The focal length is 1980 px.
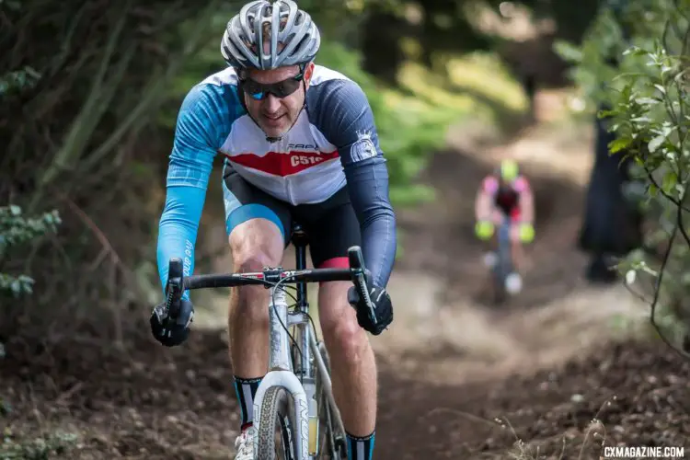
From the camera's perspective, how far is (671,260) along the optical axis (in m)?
18.4

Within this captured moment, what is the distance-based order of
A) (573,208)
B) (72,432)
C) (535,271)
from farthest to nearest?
(573,208)
(535,271)
(72,432)

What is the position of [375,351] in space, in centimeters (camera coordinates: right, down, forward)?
(39, 153, 2484)

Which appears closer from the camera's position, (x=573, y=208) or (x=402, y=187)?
(x=402, y=187)

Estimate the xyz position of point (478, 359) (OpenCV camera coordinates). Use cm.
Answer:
(171, 166, 2542)

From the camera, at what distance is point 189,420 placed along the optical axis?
1402 centimetres

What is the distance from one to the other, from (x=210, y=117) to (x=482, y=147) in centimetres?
5623

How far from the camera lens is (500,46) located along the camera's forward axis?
42.8m

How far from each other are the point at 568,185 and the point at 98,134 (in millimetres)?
41935

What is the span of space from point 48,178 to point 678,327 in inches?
217

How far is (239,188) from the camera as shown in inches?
397

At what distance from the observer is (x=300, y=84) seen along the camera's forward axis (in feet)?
29.7

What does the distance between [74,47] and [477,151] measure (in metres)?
49.5

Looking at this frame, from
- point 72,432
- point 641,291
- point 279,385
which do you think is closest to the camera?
point 279,385

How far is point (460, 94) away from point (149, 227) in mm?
50081

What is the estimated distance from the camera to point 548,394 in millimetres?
16250

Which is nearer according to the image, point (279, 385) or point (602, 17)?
point (279, 385)

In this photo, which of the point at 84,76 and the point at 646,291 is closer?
the point at 84,76

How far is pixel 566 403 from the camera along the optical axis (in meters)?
14.7

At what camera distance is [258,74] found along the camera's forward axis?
8781 millimetres

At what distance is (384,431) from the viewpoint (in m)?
15.4

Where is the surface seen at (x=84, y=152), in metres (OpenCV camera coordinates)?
(-2.30, -0.68, 17.48)

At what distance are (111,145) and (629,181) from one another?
702 inches
